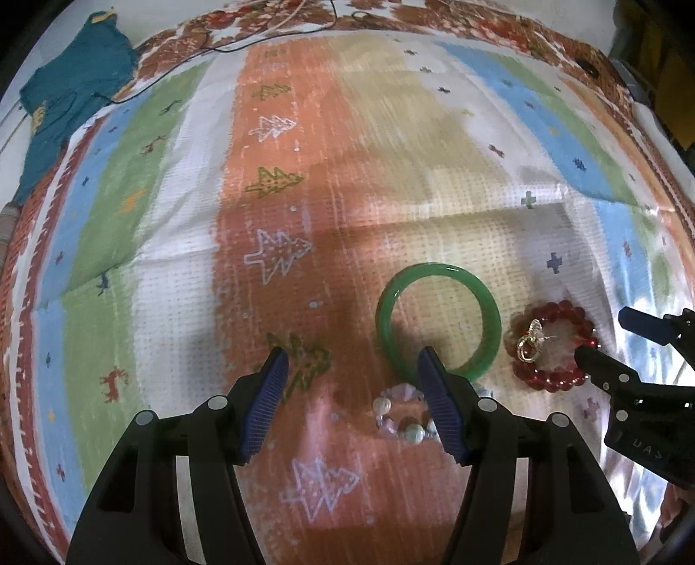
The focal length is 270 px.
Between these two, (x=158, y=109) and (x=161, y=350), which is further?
(x=158, y=109)

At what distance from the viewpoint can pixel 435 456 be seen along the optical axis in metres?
0.118

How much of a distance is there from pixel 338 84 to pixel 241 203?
0.177m

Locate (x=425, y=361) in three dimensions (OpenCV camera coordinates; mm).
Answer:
(31, 32, 106)

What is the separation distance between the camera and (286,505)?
10.1 centimetres

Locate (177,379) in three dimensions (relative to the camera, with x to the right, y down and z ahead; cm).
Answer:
(-10.2, 5.4, 12.4)

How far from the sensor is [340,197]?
0.558 ft

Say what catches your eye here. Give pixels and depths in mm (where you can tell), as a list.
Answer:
- red bead bracelet (552, 347)
- black cable (261, 40)
- teal garment (65, 100)
- pastel bead bracelet (401, 412)
- green bangle (439, 319)
- striped cloth (303, 173): 178 mm

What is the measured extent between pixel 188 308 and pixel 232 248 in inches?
1.83

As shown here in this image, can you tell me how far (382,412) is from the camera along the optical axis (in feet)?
0.410

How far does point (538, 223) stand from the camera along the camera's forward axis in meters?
0.165

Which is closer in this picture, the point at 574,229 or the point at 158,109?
the point at 574,229

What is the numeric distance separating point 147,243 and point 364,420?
189mm

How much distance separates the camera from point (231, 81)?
232mm

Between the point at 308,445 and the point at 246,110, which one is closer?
the point at 308,445

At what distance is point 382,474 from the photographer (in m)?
0.114

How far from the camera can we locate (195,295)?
0.467 ft
